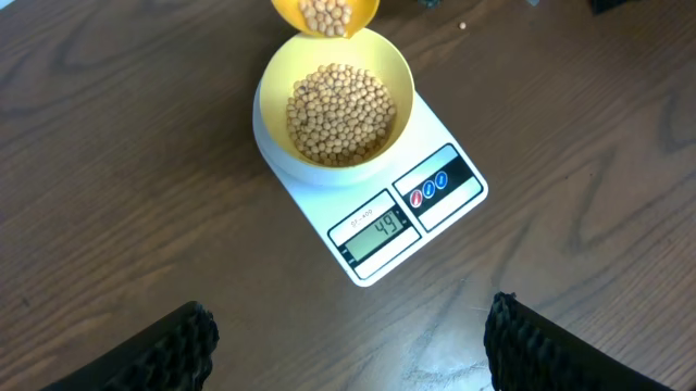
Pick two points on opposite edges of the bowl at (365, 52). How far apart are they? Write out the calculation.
Actual size: about 11.8 cm
Edges: (261, 114), (413, 102)
Apparent size = sqrt((413 - 261)^2 + (114 - 102)^2) = 152 px
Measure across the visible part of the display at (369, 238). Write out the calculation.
Actual size: about 5.1 cm
Edges: (351, 252), (398, 218)
Apparent size = sqrt((398 - 351)^2 + (252 - 218)^2) = 58 px
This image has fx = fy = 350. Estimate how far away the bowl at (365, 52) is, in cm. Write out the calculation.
Distance from the camera = focal length * actual size / apparent size = 350 * 11.8 / 152 = 27.2 cm
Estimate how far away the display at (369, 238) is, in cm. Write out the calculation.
Distance from the camera = focal length * actual size / apparent size = 350 * 5.1 / 58 = 30.8 cm
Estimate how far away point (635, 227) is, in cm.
33.0
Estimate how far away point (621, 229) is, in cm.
33.0
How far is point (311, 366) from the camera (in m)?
0.316
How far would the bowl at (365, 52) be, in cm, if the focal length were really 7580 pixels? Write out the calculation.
Distance from the camera = focal length * actual size / apparent size = 7580 * 11.8 / 152 = 588.4 cm
